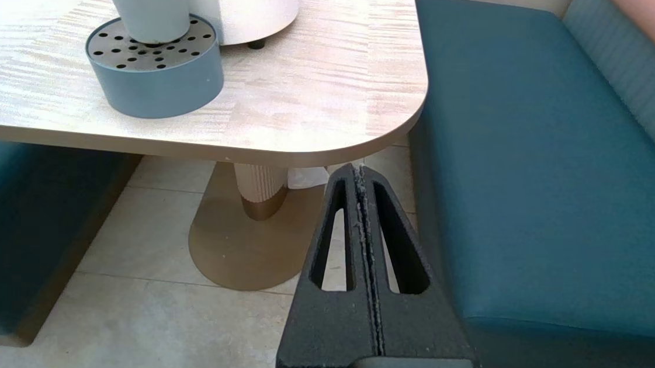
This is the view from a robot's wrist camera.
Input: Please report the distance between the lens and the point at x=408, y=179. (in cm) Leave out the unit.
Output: 133.2
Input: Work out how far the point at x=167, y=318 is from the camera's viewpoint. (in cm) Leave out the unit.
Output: 95.9
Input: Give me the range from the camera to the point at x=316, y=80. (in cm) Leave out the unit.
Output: 39.3
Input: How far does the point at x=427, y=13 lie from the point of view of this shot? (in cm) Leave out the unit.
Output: 120.6
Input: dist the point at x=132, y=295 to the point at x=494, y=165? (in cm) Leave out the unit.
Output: 95.3
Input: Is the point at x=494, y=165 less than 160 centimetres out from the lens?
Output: yep
